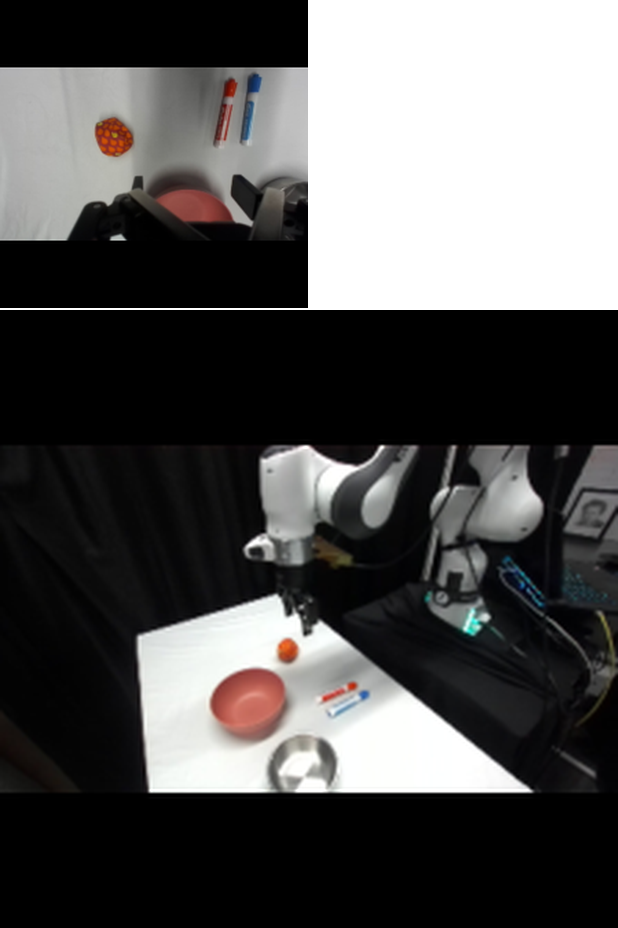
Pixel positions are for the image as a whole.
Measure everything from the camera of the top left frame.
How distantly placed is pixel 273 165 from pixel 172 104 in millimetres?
232

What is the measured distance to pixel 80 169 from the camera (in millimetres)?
356

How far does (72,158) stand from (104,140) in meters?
0.12

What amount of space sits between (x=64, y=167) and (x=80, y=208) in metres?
0.10

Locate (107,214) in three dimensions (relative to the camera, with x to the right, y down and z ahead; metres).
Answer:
(-0.028, 0.035, 0.100)

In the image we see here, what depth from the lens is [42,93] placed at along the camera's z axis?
320 mm

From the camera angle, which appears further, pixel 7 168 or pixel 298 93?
pixel 7 168

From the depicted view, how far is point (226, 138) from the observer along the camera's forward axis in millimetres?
311

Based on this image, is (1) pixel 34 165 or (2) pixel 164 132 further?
(1) pixel 34 165

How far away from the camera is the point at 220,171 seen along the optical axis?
0.34 meters

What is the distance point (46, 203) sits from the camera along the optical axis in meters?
0.38

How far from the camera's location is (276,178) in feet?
1.10

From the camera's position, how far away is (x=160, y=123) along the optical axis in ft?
1.05

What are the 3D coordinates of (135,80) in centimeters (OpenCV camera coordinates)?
(-3.5, -13.9, 30.5)

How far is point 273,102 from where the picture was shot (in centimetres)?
30.1

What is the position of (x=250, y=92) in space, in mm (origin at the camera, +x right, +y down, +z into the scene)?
(168, -111, 290)

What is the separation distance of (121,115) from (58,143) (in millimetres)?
146

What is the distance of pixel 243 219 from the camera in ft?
1.19

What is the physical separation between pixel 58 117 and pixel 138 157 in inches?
6.95

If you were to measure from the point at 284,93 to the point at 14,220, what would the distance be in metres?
0.63

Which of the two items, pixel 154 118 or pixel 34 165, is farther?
pixel 34 165
